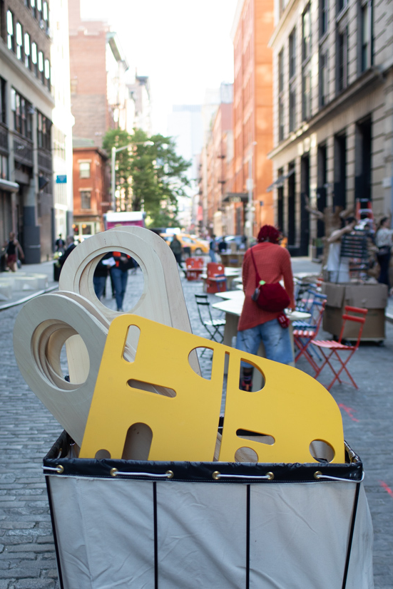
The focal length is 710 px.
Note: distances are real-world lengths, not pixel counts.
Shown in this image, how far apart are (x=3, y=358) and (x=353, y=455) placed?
9.56m

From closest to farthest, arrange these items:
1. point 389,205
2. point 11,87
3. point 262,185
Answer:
point 389,205 < point 11,87 < point 262,185

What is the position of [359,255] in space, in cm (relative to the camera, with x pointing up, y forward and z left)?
(80, 1496, -337)

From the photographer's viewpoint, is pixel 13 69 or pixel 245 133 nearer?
pixel 13 69

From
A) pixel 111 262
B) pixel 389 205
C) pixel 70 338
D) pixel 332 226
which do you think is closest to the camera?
pixel 70 338

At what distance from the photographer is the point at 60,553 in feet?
8.50

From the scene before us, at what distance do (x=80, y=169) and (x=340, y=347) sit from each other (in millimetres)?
70552

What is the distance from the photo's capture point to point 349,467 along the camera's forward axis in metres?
2.46

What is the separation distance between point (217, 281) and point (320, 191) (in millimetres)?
15289

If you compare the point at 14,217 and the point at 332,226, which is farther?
the point at 14,217

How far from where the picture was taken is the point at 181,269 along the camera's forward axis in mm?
38459

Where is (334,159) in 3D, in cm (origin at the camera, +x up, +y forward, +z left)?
(625, 3368, -640)

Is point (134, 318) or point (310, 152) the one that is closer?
point (134, 318)

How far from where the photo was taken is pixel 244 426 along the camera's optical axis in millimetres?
2616

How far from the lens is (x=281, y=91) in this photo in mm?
49027

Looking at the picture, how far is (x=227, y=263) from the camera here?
112ft

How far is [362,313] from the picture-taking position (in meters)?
10.3

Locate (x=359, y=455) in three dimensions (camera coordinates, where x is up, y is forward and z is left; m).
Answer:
(-1.43, 6.29, -1.45)

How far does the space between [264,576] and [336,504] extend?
0.38 m

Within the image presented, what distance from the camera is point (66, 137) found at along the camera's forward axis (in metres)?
56.1

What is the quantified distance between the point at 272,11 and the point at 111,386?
237 ft

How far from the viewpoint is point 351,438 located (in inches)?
266

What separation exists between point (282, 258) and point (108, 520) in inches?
218
